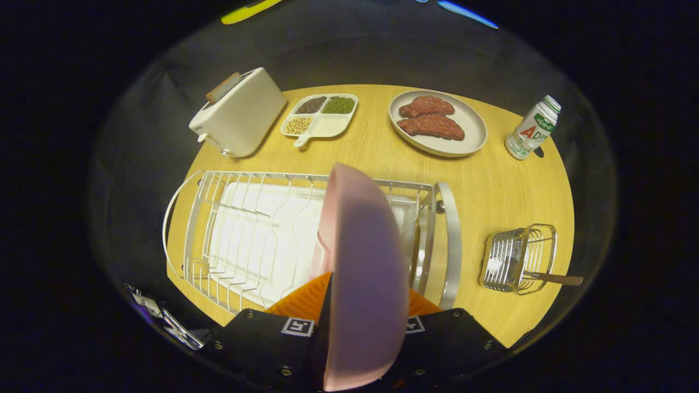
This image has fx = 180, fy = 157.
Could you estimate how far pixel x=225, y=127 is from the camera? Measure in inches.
9.4 in

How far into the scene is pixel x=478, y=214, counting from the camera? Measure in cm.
22.9 cm

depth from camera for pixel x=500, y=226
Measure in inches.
8.4 in

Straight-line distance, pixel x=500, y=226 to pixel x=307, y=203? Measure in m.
0.313 m

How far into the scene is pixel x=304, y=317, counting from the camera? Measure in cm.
7.3 cm

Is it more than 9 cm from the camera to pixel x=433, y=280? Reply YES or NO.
YES

